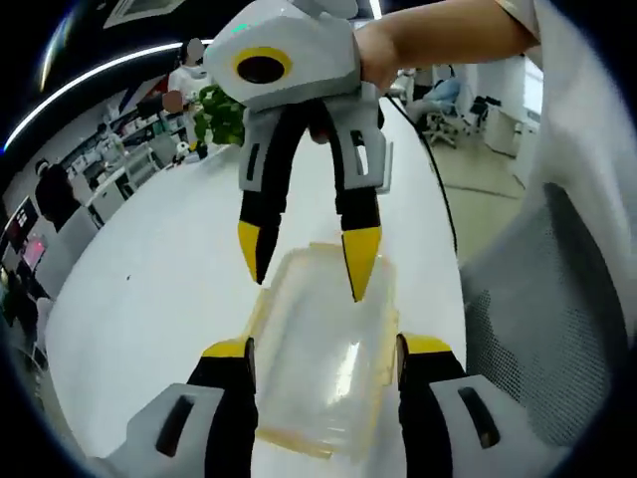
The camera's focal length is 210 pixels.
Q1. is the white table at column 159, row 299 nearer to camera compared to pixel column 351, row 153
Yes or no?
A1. no

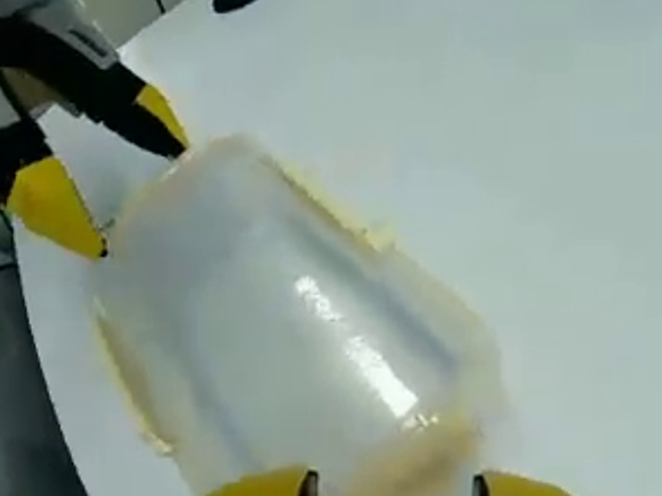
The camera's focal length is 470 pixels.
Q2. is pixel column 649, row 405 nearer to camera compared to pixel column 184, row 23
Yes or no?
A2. yes

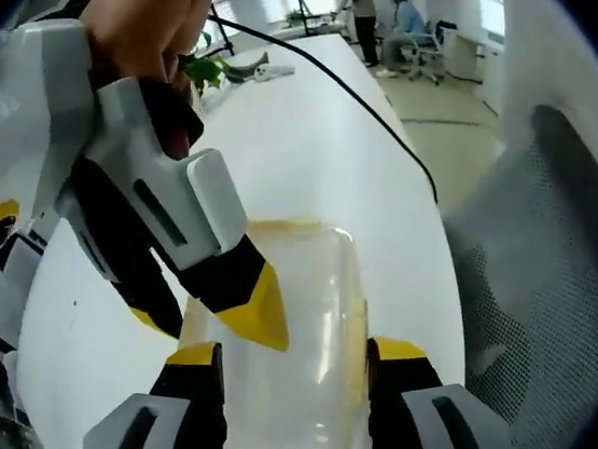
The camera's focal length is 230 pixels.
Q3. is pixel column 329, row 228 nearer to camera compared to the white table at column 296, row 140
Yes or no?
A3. yes

